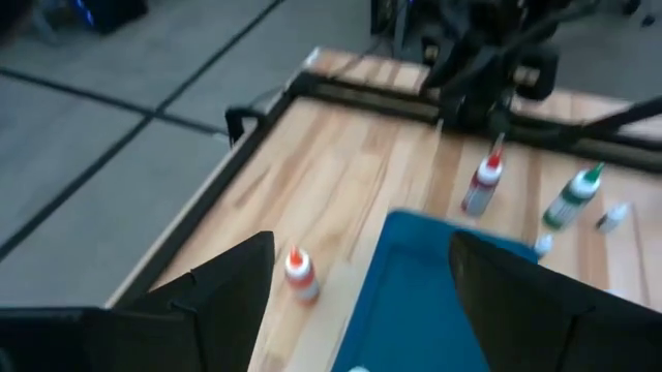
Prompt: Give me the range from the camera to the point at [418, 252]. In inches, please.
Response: 19.2 inches

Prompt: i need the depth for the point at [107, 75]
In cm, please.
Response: 256.4 centimetres

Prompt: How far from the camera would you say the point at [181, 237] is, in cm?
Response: 51.8 centimetres

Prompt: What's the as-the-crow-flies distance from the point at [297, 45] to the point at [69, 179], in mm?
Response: 1821 millimetres

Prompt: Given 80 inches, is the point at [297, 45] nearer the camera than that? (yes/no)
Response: no

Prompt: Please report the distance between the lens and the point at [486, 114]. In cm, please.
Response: 59.1 centimetres

